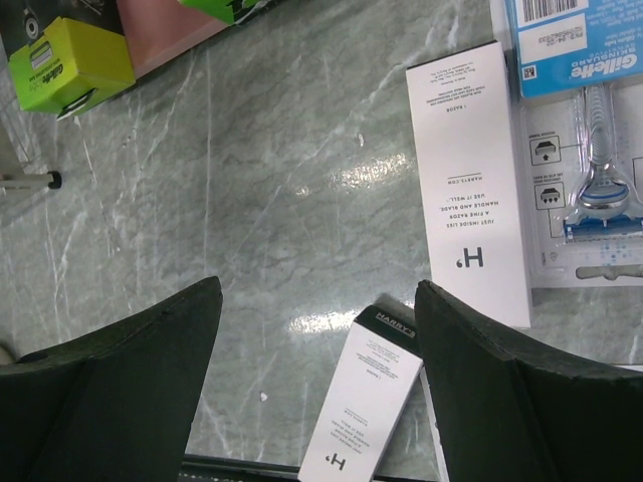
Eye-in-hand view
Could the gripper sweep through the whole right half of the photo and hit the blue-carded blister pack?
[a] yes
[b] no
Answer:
[a]
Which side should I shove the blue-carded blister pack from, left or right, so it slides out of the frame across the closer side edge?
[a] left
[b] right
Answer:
[a]
